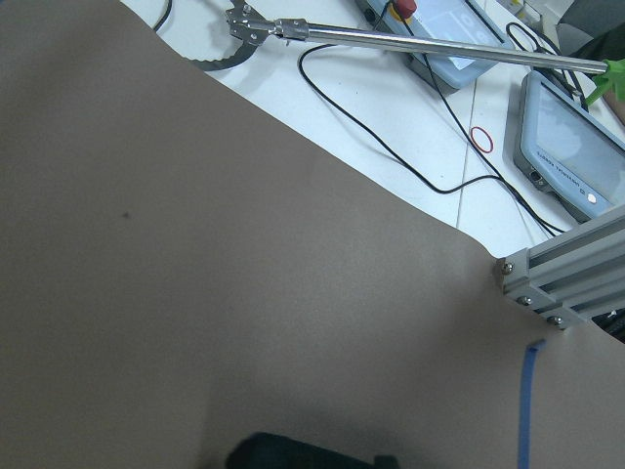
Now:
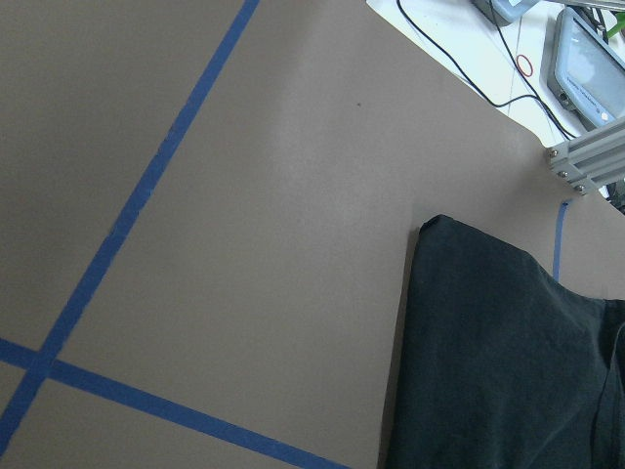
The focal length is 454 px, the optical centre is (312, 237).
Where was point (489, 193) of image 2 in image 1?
[392, 351]
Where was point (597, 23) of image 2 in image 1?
[571, 88]
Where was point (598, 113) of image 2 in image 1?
[583, 195]
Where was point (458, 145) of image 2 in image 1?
[335, 270]
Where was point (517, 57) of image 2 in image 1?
[470, 129]
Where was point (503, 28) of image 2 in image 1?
[449, 96]
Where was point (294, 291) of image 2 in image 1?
out of view
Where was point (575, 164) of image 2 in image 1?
[541, 287]
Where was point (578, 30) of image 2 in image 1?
[549, 97]
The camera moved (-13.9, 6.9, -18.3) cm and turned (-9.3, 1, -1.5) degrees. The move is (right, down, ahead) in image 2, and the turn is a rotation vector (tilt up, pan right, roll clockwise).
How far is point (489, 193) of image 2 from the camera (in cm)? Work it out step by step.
In image 1: (392, 351)
Lens distortion: small
With the camera's turn undone = (392, 351) rotated by (9.3, -1, 1.5) degrees = (380, 277)
Shift in x = 380 - 489 = -109 px
Pixels from centre = 380 - 312 = 68 px
Depth = (focal length * move right - pixels from centre * move ahead) / shift = (454 * (-13.9) - 68 * (-18.3)) / (-109) = (-6310.6 - (-1244.4)) / (-109) = -5066.2 / (-109) = 46.5 cm
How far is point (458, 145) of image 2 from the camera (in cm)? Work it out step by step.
In image 1: (335, 270)
Lens distortion: small
With the camera's turn undone = (335, 270) rotated by (9.3, -1, 1.5) degrees = (327, 197)
Shift in x = 327 - 458 = -131 px
Pixels from centre = 327 - 312 = 15 px
Depth = (focal length * move right - pixels from centre * move ahead) / shift = (454 * (-13.9) - 15 * (-18.3)) / (-131) = (-6310.6 - (-274.5)) / (-131) = -6036.1 / (-131) = 46.1 cm
